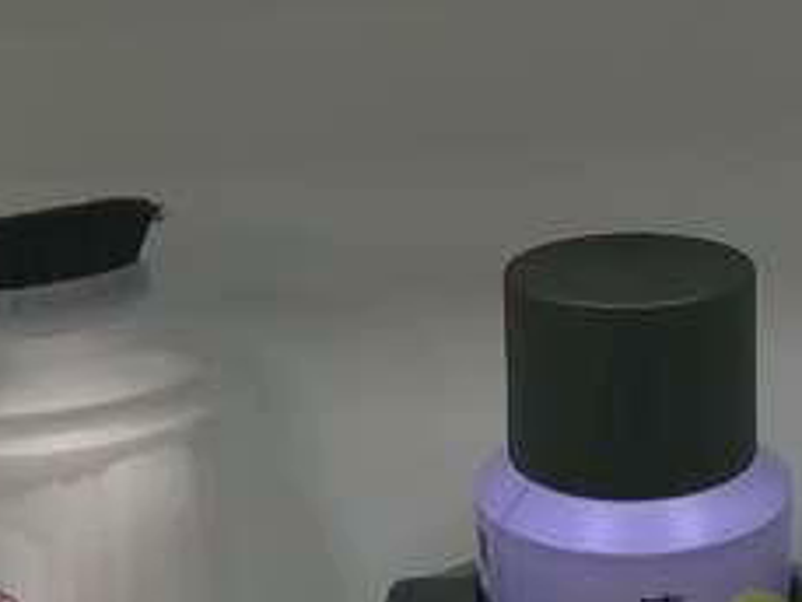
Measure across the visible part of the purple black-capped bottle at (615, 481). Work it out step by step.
True span: about 4.5 cm
Endpoints: (481, 481), (789, 481)
Apparent span = 789 - 481 = 308 px
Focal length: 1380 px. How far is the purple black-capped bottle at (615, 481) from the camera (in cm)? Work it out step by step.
Distance from the camera = focal length * true span / apparent span = 1380 * 4.5 / 308 = 20.2 cm
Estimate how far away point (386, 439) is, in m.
0.262
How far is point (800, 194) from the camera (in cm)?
25.7
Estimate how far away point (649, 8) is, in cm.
25.4
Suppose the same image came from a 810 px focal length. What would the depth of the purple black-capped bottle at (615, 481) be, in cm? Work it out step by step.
Distance from the camera = focal length * true span / apparent span = 810 * 4.5 / 308 = 11.8 cm
